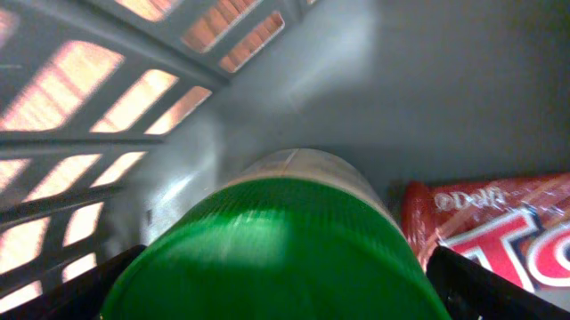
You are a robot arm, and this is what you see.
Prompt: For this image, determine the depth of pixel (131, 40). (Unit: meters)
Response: Pixel (131, 40) sits about 0.060 m away.

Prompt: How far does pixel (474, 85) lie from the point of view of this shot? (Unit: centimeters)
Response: That's 11.4 cm.

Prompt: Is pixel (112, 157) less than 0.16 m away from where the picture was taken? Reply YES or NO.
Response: YES

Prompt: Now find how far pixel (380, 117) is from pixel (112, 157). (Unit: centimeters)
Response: It's about 10.3 cm.

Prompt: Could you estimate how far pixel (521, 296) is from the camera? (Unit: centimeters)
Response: Close to 6.1 cm.

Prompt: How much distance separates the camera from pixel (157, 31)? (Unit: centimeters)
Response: Estimated at 6.3 cm.

